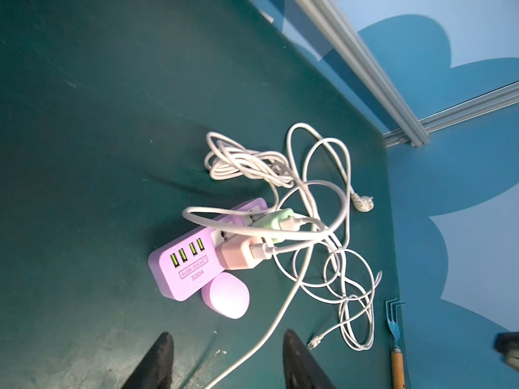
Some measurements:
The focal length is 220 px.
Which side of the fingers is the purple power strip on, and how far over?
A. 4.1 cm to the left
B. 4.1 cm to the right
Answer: A.
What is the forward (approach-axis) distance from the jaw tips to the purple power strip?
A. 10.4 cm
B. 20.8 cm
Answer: A.
